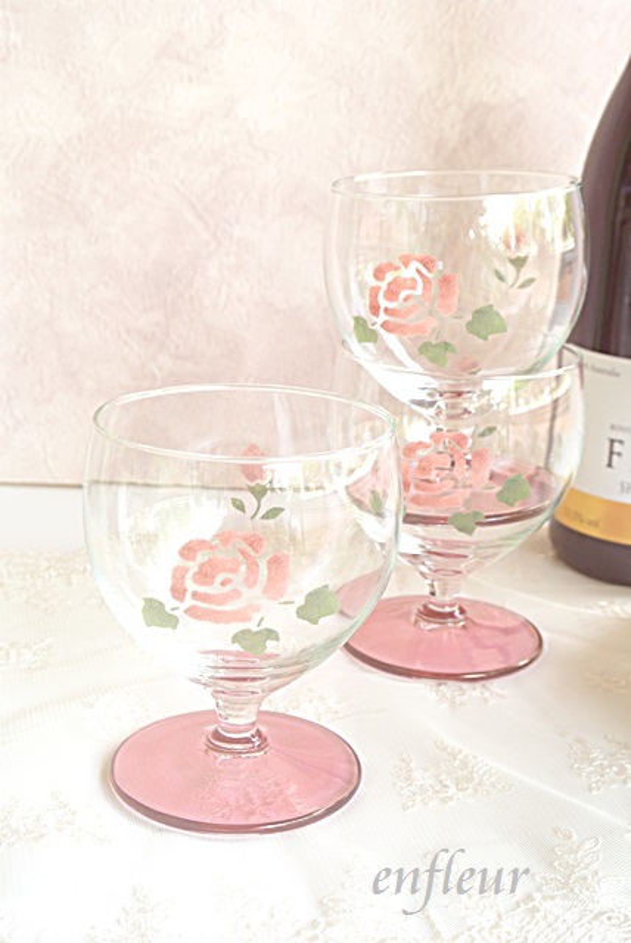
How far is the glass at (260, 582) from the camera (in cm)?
41.7
